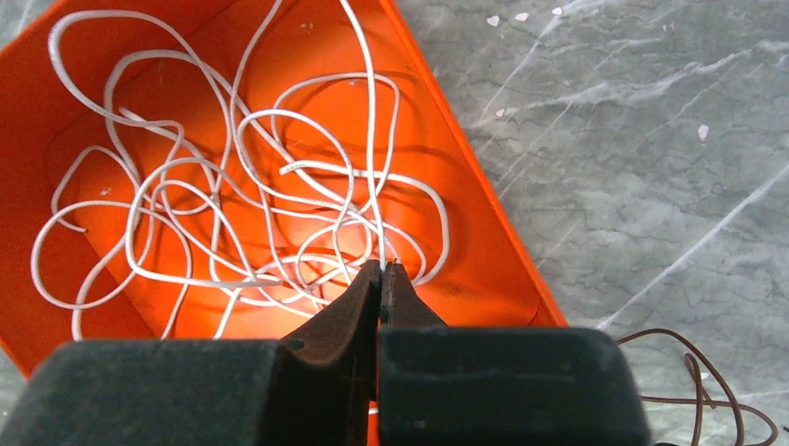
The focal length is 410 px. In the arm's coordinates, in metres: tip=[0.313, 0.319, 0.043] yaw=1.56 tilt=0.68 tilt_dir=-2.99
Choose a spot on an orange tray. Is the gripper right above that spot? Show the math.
Orange tray: pixel (486, 292)
Going straight down, the gripper lands at: (398, 248)
Gap right in the image ≈ 0.039 m
Gap up in the image ≈ -0.019 m
Image right, in the arm's axes = (cos(yaw), sin(yaw)) = (cos(1.56), sin(1.56)) = (0.011, 1.000)
Image up, in the arm's axes = (-sin(yaw), cos(yaw)) = (-1.000, 0.011)
Move = gap right * image right + gap up * image up = 0.039 * (0.011, 1.000) + (-0.019) * (-1.000, 0.011) = (0.019, 0.039) m
New position = tip + move = (0.313, 0.319) + (0.019, 0.039) = (0.332, 0.358) m
Length of the move = sqrt(0.019^2 + 0.039^2) = 0.043 m
Lined up (within 0.02 m)? 0.043 >= 0.02, so no
